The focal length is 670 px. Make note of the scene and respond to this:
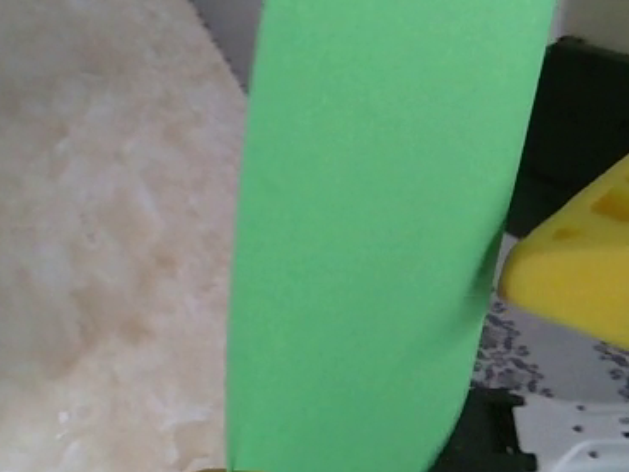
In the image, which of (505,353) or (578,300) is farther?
(505,353)

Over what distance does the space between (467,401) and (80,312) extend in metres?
0.273

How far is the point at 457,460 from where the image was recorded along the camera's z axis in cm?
44.8

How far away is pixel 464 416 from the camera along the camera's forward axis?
47.2 centimetres

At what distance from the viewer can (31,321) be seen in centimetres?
35.0

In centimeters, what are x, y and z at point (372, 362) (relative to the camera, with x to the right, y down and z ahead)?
(1.1, 2.5, 13.7)

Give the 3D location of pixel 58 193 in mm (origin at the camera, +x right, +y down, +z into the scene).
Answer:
(-161, -27, 408)

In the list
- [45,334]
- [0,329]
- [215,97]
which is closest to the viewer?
[0,329]

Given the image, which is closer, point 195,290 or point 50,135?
point 50,135

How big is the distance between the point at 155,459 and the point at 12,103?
0.239 meters

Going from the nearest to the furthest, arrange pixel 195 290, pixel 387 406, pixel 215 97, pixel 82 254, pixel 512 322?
pixel 387 406
pixel 82 254
pixel 195 290
pixel 215 97
pixel 512 322

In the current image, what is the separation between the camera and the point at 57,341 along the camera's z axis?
1.179 ft

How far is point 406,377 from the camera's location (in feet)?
0.499

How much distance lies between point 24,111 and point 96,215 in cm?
8.0

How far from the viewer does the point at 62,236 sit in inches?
15.57

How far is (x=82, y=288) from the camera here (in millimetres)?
392

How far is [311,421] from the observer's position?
0.127m

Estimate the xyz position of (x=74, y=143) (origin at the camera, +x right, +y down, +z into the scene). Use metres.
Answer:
(-0.163, -0.063, 0.440)

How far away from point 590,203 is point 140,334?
315 mm

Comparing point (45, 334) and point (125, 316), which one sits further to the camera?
point (125, 316)

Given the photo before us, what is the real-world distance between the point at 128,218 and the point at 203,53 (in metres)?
0.266

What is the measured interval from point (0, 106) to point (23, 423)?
19.7cm

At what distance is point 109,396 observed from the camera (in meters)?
0.375
